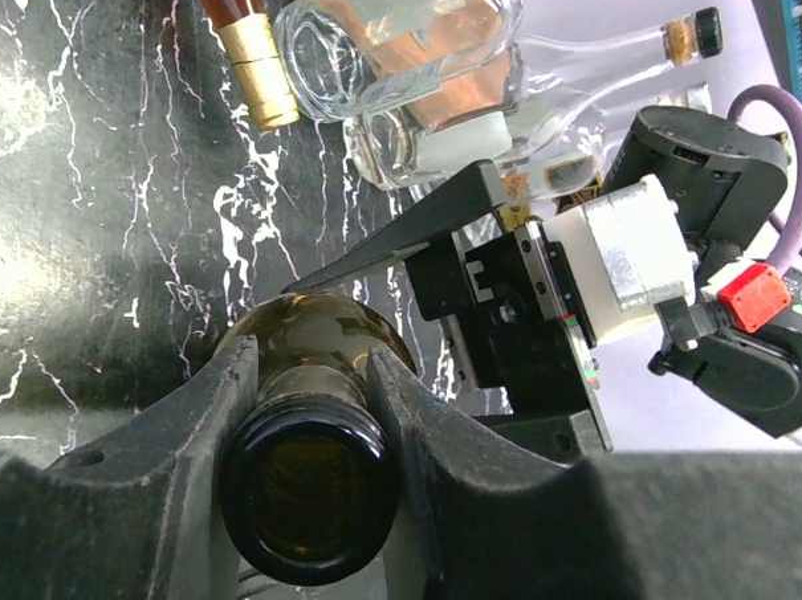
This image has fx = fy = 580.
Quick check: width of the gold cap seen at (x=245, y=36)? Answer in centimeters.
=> 2.7
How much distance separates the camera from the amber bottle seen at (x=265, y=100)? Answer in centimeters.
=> 33.5
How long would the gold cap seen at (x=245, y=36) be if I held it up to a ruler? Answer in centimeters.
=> 6.1
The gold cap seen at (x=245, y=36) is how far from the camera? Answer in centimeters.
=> 32.3
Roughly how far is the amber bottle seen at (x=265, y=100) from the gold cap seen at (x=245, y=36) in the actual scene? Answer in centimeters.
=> 3.6
